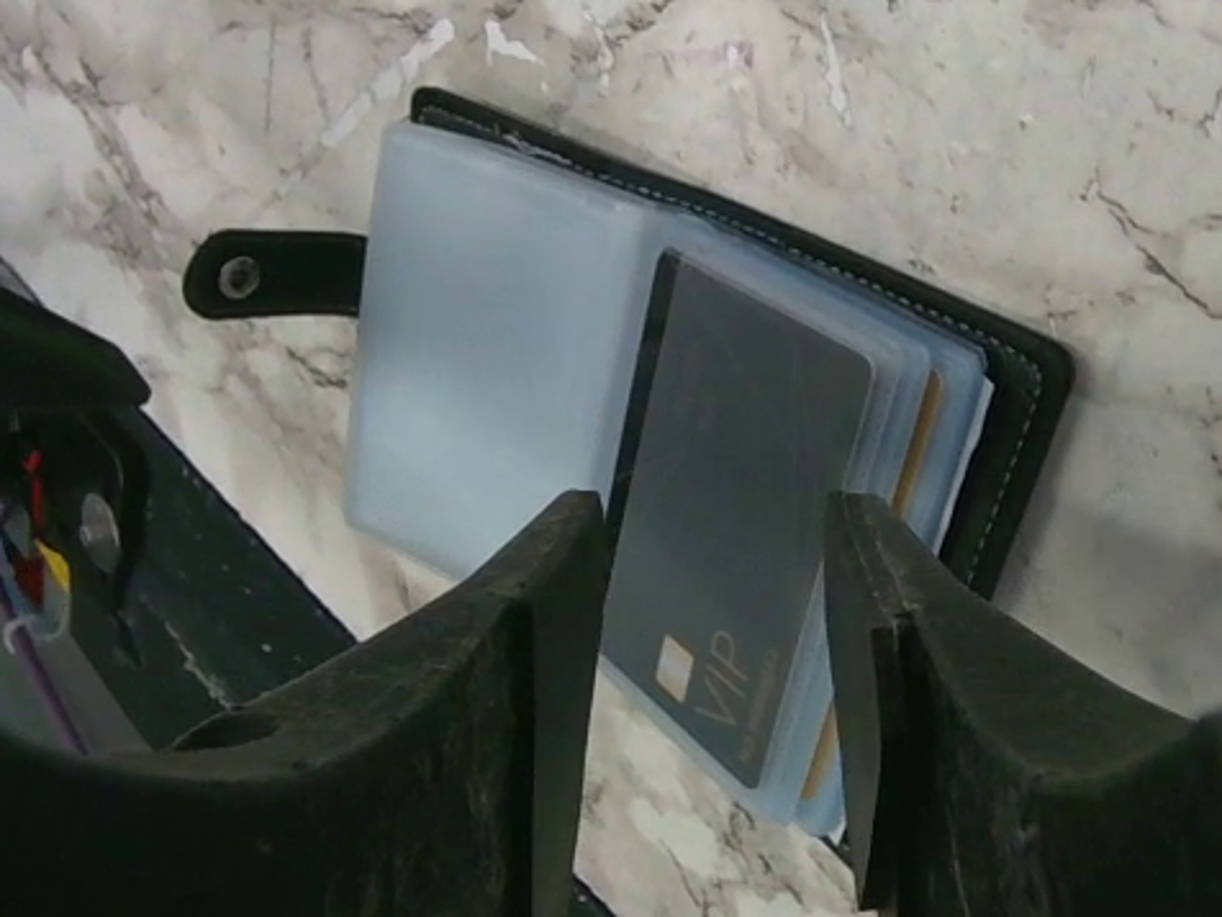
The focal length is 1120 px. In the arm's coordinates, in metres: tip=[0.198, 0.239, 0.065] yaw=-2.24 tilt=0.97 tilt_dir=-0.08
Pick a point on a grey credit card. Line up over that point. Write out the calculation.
Grey credit card: pixel (748, 386)
Going straight down, the gripper lands at: (866, 468)
Error right in the image: about -0.026 m
Error up in the image: about 0.011 m
Image right, in the arm's axes = (cos(yaw), sin(yaw)) = (cos(-2.24), sin(-2.24)) = (-0.620, -0.784)
Image up, in the arm's axes = (-sin(yaw), cos(yaw)) = (0.784, -0.620)
Move = error right * image right + error up * image up = -0.026 * (-0.620, -0.784) + 0.011 * (0.784, -0.620) = (0.025, 0.014) m
Goal = tip + move = (0.198, 0.239) + (0.025, 0.014) = (0.223, 0.253) m
Length of the move = sqrt(0.025^2 + 0.014^2) = 0.029 m
Lined up already (within 0.02 m)? 0.029 >= 0.02, so no
